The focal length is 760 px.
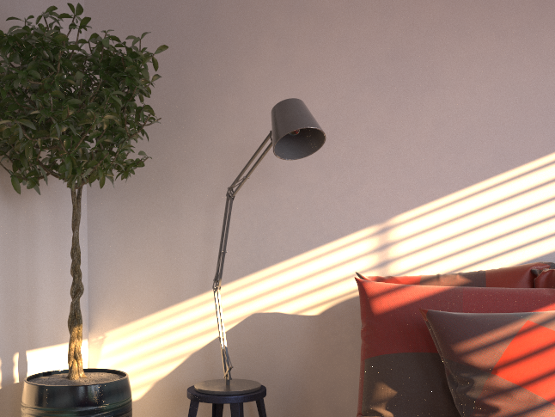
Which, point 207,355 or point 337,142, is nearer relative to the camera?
point 337,142

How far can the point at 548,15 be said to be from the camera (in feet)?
9.79

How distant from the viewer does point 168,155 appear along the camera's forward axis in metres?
3.63

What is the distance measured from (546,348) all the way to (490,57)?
51.7 inches

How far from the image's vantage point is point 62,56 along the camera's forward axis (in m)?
3.01

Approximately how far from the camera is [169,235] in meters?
3.61

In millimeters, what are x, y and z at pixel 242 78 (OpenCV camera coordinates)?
(-154, -577, 3490)

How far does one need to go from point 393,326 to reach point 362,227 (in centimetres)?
79

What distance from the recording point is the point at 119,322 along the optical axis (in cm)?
371

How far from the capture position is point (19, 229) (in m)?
3.36

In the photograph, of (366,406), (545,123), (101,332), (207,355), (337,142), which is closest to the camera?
(366,406)

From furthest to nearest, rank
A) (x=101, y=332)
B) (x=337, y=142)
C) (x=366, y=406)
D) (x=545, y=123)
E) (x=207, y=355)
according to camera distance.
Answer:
(x=101, y=332) → (x=207, y=355) → (x=337, y=142) → (x=545, y=123) → (x=366, y=406)

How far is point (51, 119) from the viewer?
297 centimetres

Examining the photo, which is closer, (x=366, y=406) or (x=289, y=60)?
(x=366, y=406)

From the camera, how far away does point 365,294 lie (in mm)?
2660

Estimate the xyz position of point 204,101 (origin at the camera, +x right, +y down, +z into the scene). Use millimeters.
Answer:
(-330, -487, 3563)

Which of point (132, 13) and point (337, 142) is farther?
point (132, 13)

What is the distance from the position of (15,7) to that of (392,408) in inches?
92.4

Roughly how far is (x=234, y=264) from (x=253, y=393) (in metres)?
0.66

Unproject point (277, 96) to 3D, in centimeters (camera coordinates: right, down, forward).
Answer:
(0, -49, 342)

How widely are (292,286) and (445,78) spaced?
1091 mm

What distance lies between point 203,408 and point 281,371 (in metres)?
0.44

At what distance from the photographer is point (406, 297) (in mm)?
2587
